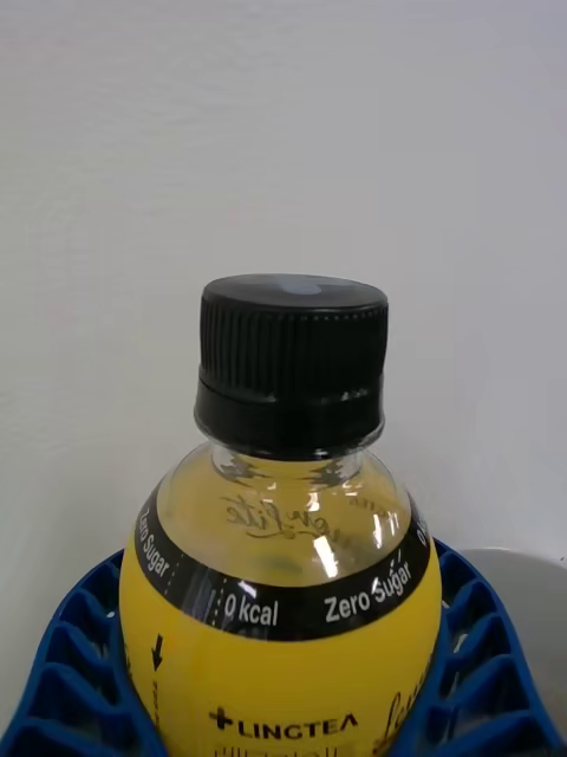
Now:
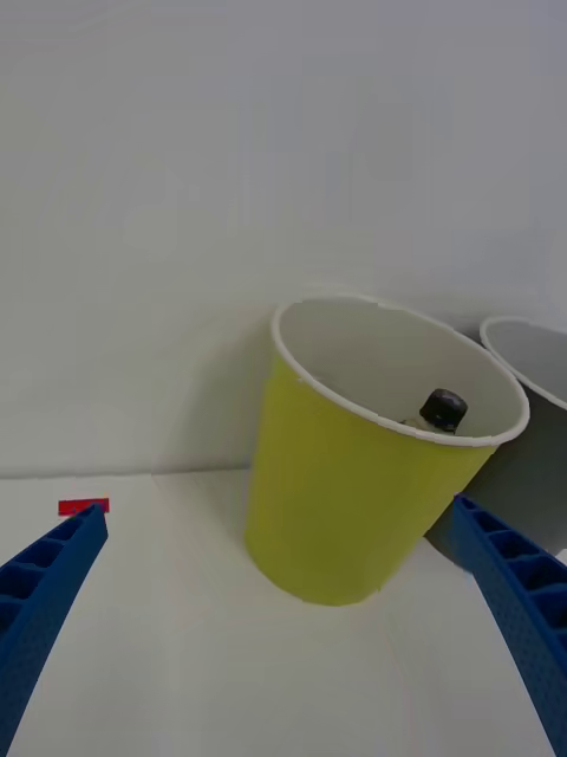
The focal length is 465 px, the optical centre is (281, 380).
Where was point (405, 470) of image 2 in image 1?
out of view
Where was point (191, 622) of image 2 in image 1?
out of view
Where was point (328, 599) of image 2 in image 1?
out of view
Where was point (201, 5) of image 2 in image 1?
out of view
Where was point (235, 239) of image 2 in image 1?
out of view
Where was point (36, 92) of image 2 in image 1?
out of view
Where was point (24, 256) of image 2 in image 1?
out of view
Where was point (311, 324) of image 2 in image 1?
out of view
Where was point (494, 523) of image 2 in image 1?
on the gripper
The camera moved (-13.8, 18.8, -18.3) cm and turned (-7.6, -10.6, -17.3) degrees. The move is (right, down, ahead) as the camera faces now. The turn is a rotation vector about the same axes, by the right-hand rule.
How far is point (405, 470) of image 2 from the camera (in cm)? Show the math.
In image 1: out of view, so can't triangulate
Estimated depth ~ 30.7 cm
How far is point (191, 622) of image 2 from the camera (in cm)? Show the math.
In image 1: out of view, so can't triangulate
Estimated depth ~ 38.4 cm
